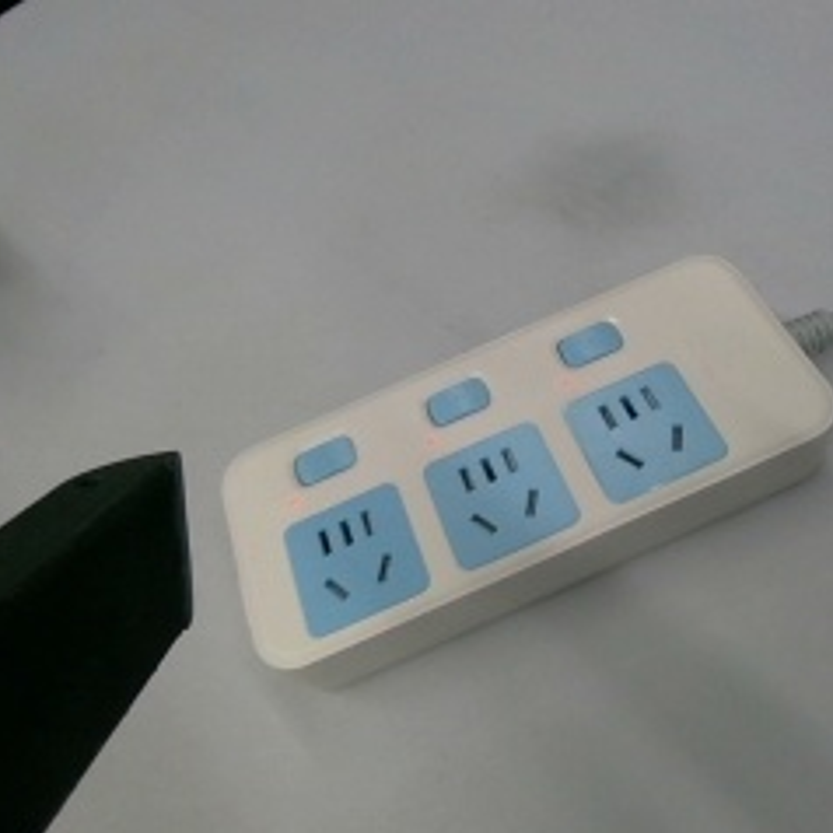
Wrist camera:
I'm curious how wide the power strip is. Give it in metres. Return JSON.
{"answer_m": 0.072}
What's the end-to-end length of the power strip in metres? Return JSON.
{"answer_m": 0.164}
